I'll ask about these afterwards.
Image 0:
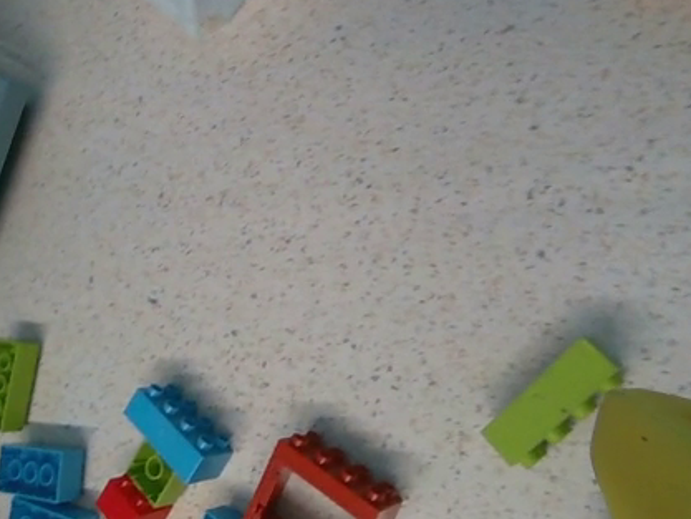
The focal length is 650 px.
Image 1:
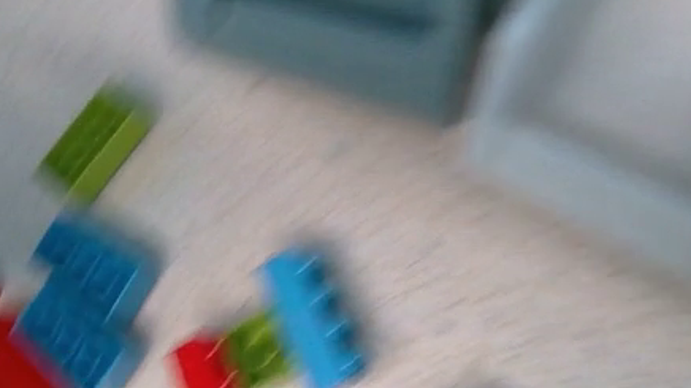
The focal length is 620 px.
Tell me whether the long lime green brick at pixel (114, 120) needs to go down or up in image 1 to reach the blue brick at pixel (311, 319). down
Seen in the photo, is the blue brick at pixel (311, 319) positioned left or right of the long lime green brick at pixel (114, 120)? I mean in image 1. right
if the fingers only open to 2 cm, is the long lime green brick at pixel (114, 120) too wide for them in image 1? yes
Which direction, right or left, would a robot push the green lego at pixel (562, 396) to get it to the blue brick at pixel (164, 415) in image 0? left
